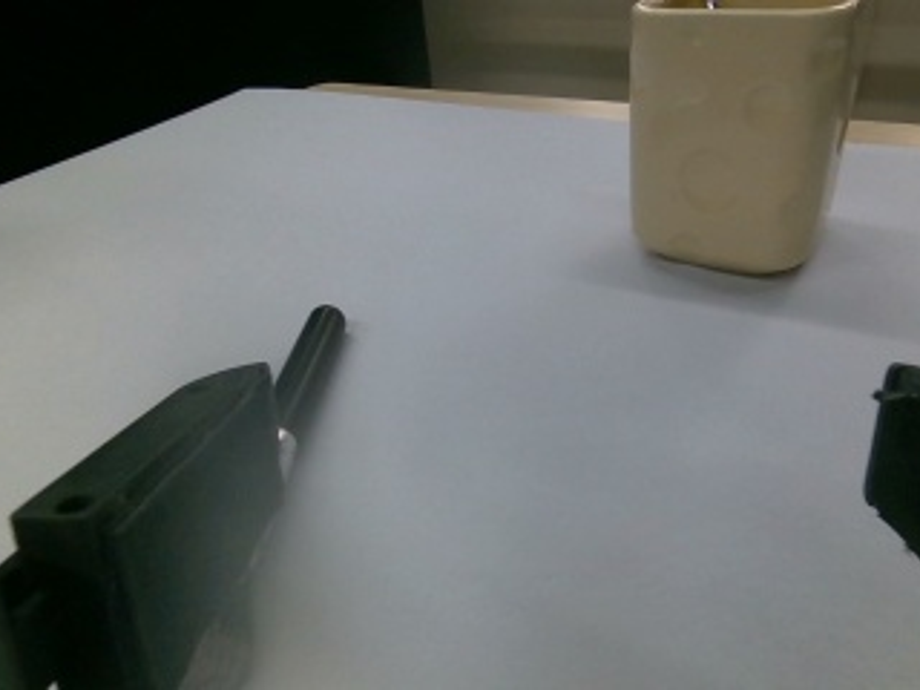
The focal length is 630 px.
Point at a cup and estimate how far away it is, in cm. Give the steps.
Location: (743, 64)
Endpoints: (631, 136), (840, 136)
Span in pixels = 840 − 631 = 209 px
Actual span ≈ 8.1 cm
Distance = focal length × actual span / span in pixels = 630 × 8.1 / 209 = 24.4 cm
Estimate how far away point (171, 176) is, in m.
0.468
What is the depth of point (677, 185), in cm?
26.5
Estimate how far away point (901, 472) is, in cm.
8.2
